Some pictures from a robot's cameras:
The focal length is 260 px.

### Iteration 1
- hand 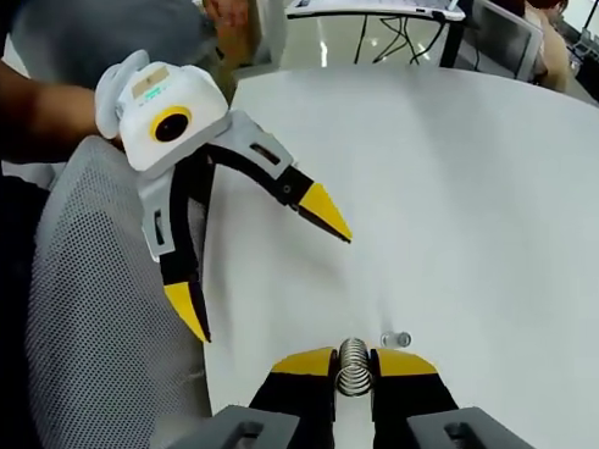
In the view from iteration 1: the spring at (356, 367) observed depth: 10 cm.
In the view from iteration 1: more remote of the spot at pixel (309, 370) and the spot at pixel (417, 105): The spot at pixel (417, 105).

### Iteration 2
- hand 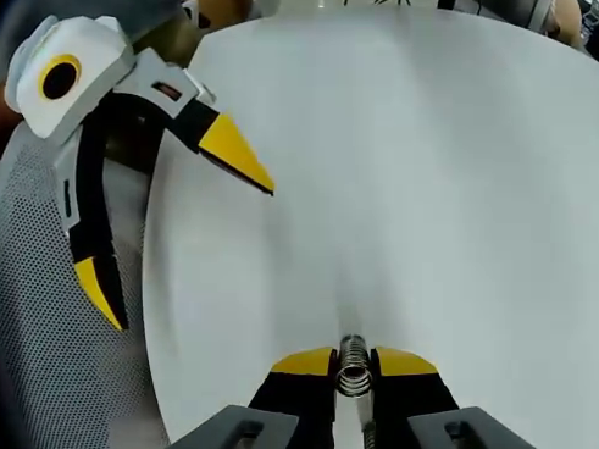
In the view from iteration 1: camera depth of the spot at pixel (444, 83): 37 cm.
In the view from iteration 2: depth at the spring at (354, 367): 10 cm.
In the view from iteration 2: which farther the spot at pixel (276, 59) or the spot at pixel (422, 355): The spot at pixel (276, 59).
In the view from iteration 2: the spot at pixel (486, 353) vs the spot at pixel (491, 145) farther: The spot at pixel (491, 145).
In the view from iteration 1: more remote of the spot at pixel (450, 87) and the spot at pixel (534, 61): The spot at pixel (534, 61).
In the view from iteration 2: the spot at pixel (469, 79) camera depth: 21 cm.
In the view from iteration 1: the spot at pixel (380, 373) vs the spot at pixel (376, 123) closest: The spot at pixel (380, 373).
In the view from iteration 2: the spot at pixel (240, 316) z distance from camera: 18 cm.
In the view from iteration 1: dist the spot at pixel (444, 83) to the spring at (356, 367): 48 cm.
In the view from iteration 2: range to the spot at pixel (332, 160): 20 cm.
